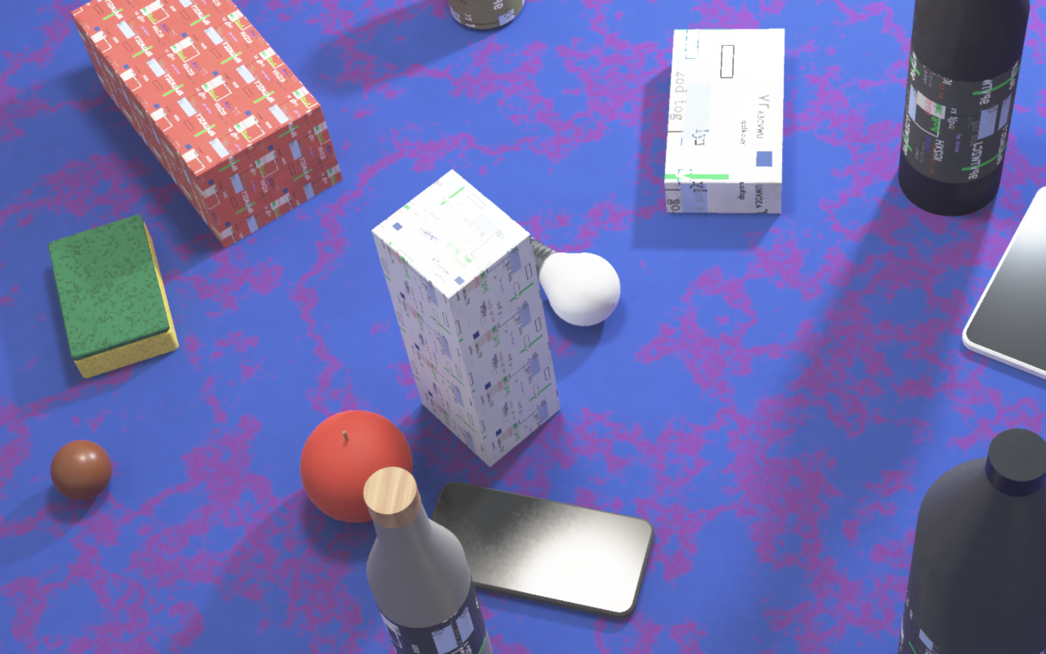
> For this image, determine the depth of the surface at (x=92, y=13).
About 1.46 metres
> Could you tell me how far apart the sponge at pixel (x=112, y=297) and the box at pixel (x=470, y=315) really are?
About 0.35 metres
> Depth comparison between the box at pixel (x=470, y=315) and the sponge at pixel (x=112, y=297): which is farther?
The sponge
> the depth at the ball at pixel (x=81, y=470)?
About 1.28 metres
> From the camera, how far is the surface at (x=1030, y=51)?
About 1.45 metres
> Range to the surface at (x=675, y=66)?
About 1.43 metres
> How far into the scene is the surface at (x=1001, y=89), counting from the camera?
About 1.26 metres
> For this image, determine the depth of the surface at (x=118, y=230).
About 1.41 metres
